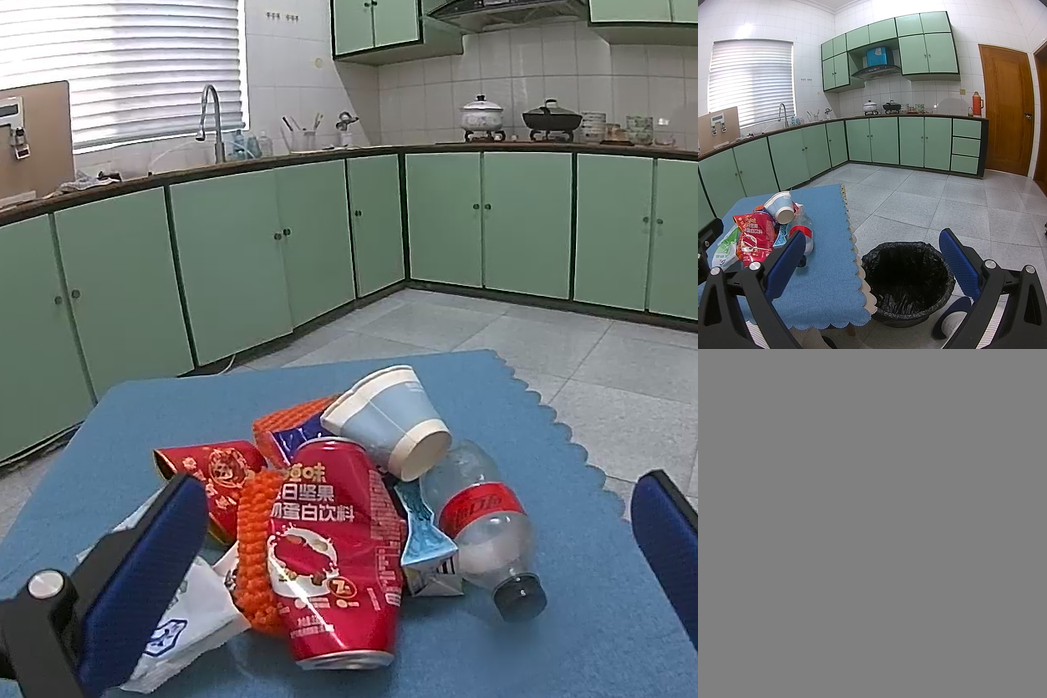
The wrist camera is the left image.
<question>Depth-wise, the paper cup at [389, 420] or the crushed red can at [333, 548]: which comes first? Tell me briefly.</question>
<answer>The closer one is the crushed red can.</answer>
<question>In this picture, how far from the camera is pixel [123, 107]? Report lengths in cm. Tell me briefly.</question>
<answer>I'd say 194.3 cm.</answer>
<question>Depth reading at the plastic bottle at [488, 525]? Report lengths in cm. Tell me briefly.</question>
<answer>I'd say 33.1 cm.</answer>
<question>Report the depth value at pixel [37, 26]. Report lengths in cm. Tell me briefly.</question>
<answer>Looks like 151.5 cm.</answer>
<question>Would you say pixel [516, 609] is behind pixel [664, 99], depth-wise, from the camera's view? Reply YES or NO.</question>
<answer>NO</answer>
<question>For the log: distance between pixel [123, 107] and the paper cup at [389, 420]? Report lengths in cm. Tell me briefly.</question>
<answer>Close to 218.1 cm.</answer>
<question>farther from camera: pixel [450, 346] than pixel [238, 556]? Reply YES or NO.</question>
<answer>YES</answer>
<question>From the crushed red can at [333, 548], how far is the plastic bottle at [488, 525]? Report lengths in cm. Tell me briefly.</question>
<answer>Roughly 10.7 cm.</answer>
